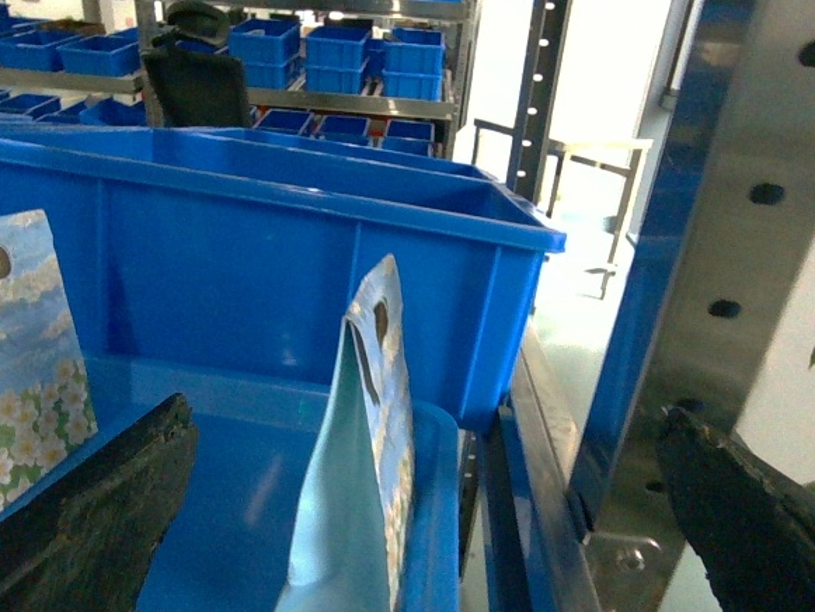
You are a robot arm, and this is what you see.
The lateral correction needed for the flower-printed bag at pixel column 6, row 411 is to the left.
For the fingertips to be even with the flower-printed bag at pixel column 6, row 411, the arm must advance 0.149 metres.
